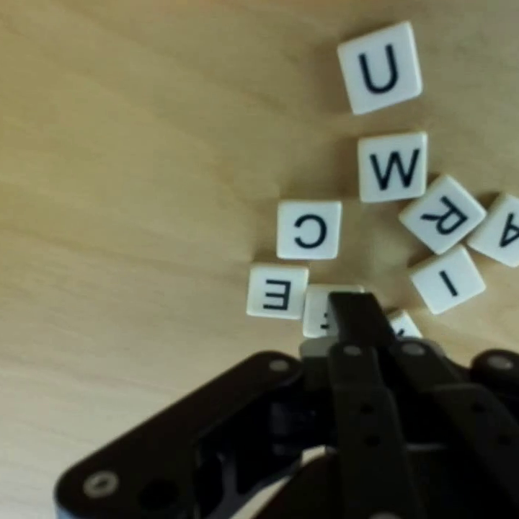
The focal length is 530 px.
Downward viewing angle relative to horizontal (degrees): 62°
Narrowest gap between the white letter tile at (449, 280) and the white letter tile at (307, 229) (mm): 26 mm
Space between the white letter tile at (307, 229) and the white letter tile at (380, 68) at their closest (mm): 26 mm
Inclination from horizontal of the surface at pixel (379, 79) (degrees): 2°
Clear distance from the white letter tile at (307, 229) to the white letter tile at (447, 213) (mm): 17 mm
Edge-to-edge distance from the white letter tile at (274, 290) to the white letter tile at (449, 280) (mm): 33 mm
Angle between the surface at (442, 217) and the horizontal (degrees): 2°
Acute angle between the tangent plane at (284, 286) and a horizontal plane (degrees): 4°
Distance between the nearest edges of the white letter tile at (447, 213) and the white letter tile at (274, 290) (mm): 32 mm
